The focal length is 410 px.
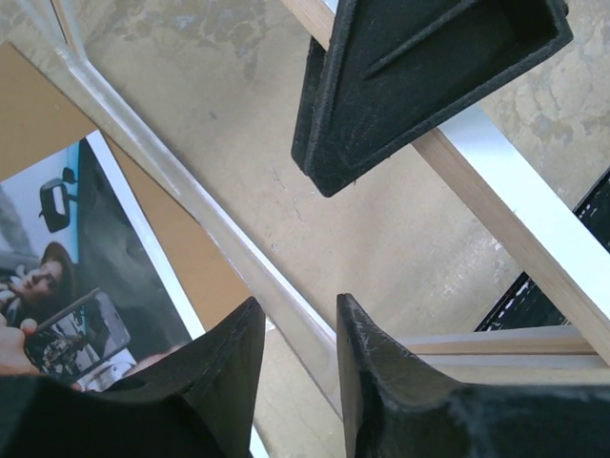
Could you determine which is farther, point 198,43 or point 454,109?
point 198,43

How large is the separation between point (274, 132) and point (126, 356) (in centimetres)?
28.8

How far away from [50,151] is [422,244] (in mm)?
413

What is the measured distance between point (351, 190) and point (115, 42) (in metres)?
0.301

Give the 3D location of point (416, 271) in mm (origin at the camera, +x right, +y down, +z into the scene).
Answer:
(121, 46, 440)

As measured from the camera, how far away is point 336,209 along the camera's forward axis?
44.3 cm

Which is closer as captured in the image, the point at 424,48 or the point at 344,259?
the point at 424,48

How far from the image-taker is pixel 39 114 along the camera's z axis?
0.450 m

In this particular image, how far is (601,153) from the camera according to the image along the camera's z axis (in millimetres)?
436

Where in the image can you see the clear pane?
[198,205]

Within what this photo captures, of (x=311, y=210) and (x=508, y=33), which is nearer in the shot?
(x=508, y=33)

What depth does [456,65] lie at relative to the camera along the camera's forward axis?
0.381 ft

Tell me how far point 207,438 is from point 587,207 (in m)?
0.492

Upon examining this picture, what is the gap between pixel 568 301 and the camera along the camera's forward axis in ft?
0.435

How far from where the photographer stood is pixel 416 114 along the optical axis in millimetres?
119

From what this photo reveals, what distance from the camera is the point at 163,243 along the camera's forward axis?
444mm

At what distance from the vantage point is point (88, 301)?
44.3 centimetres

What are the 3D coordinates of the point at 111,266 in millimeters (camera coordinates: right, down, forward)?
(-206, 40, 444)
